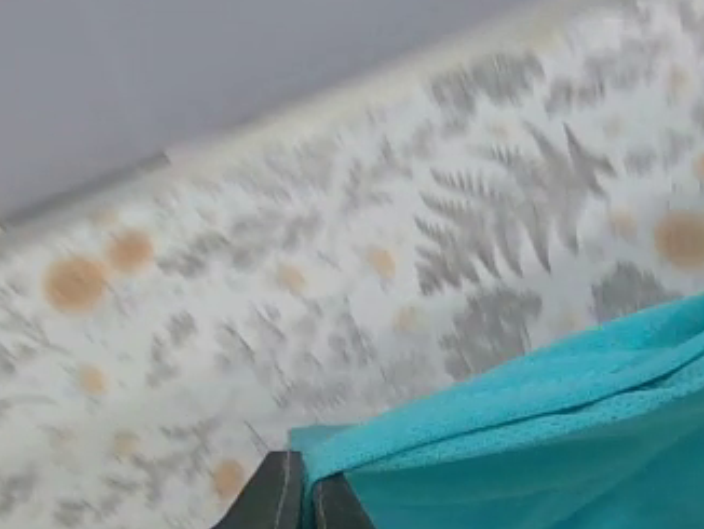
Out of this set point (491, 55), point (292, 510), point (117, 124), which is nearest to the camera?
point (292, 510)

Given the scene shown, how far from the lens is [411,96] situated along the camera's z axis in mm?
598

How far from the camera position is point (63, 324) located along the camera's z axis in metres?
0.521

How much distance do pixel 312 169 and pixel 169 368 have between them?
0.163 metres

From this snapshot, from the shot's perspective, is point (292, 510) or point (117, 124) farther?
point (117, 124)

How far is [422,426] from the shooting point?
13.8cm

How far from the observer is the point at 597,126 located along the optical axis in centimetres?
58.5

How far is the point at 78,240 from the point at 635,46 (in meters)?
0.401

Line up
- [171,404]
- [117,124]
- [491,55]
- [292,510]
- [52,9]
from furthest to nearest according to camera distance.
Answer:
[491,55] > [117,124] > [171,404] > [52,9] > [292,510]

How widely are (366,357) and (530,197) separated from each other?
153 mm

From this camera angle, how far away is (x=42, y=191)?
22.12 inches

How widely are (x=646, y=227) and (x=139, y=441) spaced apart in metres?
0.342

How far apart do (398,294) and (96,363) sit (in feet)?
0.627

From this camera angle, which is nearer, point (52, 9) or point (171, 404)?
point (52, 9)

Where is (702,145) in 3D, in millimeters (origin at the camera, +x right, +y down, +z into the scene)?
(230, -76, 578)

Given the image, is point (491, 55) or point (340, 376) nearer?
point (340, 376)

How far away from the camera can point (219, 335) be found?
518 mm

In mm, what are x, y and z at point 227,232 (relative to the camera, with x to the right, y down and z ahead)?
(-80, -20, 550)

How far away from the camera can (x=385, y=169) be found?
57.1 cm

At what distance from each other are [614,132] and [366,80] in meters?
0.170

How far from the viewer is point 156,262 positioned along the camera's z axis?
541 mm

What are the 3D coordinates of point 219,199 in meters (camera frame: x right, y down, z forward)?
(-0.087, -0.041, 0.562)

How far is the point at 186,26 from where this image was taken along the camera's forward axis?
509 mm
